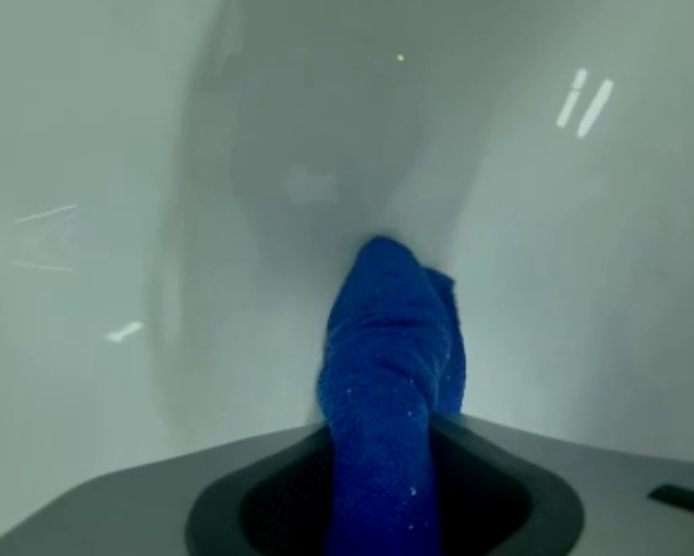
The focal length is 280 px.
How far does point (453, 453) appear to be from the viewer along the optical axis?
0.226 ft

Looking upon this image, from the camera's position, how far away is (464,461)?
6.4 centimetres

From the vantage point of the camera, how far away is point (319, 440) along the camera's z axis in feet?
0.248

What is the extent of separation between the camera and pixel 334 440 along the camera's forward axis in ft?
0.252

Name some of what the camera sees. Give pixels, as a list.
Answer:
- blue cloth [391, 426]
- bathtub [63, 186]
